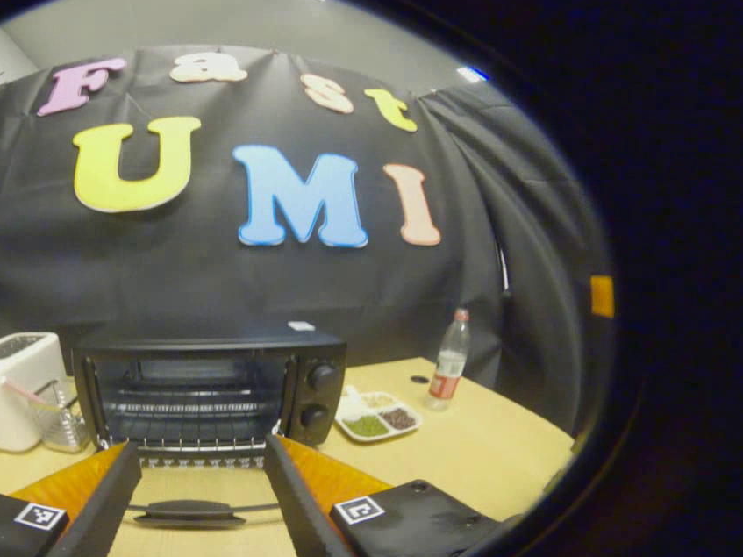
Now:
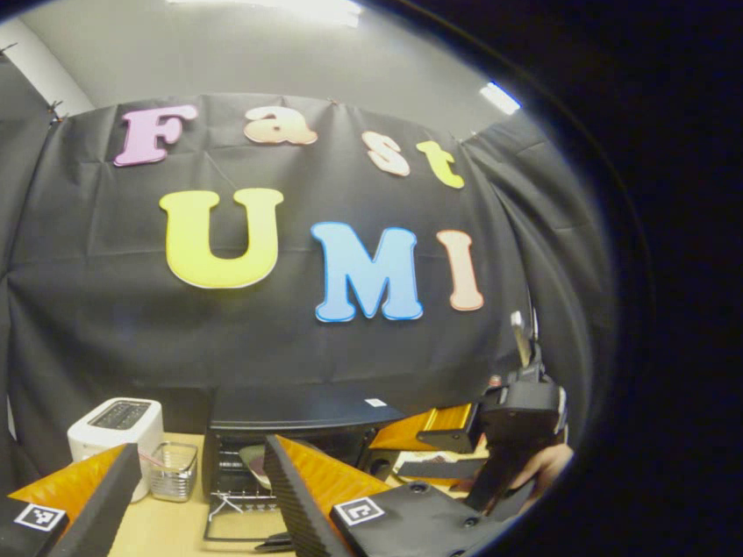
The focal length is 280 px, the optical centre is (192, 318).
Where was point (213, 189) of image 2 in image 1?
[128, 122]
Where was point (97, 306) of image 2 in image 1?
[6, 246]
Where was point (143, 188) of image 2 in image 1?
[62, 131]
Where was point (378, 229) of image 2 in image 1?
[312, 155]
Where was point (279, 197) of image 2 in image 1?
[196, 124]
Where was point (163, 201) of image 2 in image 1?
[77, 138]
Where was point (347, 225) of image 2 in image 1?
[275, 149]
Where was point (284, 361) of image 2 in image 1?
[201, 291]
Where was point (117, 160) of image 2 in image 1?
[40, 111]
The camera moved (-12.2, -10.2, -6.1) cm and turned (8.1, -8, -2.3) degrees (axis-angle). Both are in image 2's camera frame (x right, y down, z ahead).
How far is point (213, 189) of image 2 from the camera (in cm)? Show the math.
Same point in image 1: (128, 122)
Lens distortion: too large to triangulate
Estimated depth ≈ 72.9 cm
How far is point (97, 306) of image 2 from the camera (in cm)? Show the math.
Same point in image 1: (6, 246)
Lens distortion: too large to triangulate
Estimated depth ≈ 72.1 cm
